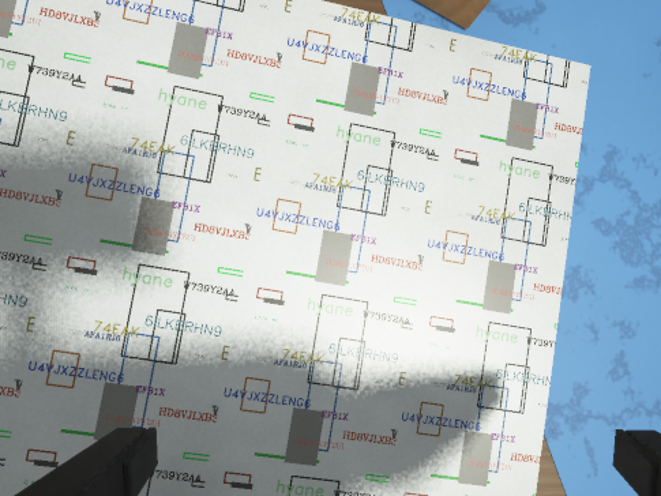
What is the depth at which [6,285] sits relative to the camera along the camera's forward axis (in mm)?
174

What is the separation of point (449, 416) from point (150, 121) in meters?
0.132

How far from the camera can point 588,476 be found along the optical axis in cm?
19.2

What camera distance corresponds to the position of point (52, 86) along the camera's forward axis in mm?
180

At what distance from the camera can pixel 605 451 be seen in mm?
193

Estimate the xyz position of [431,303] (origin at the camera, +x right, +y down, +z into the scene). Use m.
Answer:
(0.033, 0.018, 0.189)

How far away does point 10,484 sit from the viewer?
0.558 feet

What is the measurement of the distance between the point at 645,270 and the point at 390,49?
0.381ft

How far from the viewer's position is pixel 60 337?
175 mm

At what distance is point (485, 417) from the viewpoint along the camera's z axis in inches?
7.43

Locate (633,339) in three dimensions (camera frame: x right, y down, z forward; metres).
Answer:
(0.104, 0.032, 0.197)

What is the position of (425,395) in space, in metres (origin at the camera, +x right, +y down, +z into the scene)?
(0.031, 0.047, 0.187)

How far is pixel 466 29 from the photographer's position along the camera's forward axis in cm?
19.6

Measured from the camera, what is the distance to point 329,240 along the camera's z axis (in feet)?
0.612
